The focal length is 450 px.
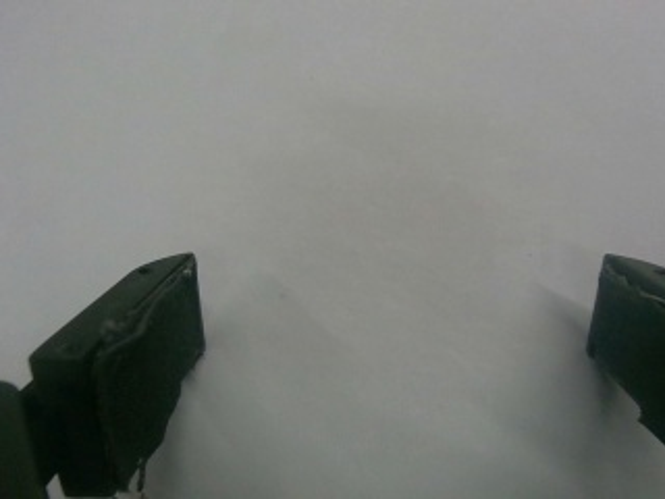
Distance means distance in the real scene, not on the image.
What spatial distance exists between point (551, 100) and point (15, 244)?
154 mm

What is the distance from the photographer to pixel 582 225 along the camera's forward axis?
113 millimetres

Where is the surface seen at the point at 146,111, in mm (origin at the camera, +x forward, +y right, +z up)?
(137, -55, 41)

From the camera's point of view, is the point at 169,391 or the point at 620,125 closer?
the point at 169,391

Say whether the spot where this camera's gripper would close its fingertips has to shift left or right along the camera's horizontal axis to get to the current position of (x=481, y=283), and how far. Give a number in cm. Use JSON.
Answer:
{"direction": "right", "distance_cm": 2.1}

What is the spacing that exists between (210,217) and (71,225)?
36mm

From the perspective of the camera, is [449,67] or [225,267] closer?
[225,267]

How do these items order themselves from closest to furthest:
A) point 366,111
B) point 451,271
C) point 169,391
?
point 169,391 → point 451,271 → point 366,111

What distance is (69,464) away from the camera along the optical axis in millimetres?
61

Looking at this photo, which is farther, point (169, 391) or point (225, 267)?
point (225, 267)

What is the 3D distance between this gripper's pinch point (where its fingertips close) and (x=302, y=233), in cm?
2.5

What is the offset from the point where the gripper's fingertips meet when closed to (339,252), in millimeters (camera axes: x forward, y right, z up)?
(1, -13, 6)

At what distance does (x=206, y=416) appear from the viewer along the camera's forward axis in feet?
0.32

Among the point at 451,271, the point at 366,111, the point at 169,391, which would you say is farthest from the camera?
the point at 366,111

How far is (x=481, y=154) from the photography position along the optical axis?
125mm

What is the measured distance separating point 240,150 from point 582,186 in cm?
9.5

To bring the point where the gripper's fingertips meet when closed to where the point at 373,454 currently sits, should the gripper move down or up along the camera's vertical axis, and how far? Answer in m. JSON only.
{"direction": "down", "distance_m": 0.035}

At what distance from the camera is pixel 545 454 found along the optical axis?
0.09 m

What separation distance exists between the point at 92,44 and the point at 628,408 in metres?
0.18

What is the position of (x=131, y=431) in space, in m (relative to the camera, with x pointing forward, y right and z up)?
(0.066, -0.028, -0.026)

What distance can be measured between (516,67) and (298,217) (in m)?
0.09

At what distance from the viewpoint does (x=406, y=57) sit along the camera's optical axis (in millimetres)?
144

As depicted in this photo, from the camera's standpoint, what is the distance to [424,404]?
95 millimetres

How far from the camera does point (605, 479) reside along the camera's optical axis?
87 millimetres

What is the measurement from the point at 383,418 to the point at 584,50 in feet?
0.44

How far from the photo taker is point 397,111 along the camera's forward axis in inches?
5.26

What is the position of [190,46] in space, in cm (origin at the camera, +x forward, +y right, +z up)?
(15.0, -4.6, 6.6)
